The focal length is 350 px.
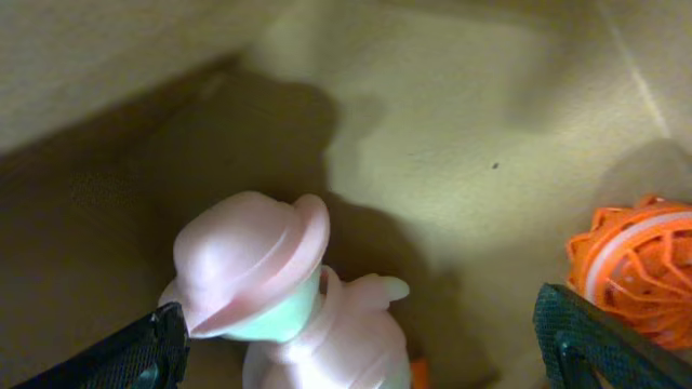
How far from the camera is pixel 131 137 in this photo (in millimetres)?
153

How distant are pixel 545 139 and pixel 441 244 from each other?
0.187ft

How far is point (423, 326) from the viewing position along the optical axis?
162mm

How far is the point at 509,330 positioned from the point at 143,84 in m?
0.192

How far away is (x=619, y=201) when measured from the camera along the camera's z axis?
13.4cm

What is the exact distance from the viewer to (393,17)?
0.125 m

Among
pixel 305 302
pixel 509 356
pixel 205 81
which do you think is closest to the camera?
pixel 305 302

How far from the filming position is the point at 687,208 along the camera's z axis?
4.65 inches

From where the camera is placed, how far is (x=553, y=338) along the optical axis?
0.278 feet

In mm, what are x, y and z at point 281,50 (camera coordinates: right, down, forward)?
(-23, -55, 134)

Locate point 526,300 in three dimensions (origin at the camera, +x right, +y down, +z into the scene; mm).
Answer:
(80, 47, 152)

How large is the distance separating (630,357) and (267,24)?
0.141 m

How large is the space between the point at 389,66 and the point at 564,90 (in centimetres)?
6.3

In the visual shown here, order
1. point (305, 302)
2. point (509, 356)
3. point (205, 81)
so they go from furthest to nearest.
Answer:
point (509, 356) > point (205, 81) > point (305, 302)

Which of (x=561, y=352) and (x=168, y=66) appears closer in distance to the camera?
(x=561, y=352)

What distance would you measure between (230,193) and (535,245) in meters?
0.131

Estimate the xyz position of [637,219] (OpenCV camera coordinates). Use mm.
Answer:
(102, 9, 121)

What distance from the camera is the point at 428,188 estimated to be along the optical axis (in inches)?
5.61

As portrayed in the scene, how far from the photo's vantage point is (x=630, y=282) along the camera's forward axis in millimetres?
118

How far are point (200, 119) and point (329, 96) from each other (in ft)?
0.182

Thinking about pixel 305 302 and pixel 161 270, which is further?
pixel 161 270

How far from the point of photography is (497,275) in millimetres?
150

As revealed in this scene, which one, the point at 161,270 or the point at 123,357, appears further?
the point at 161,270
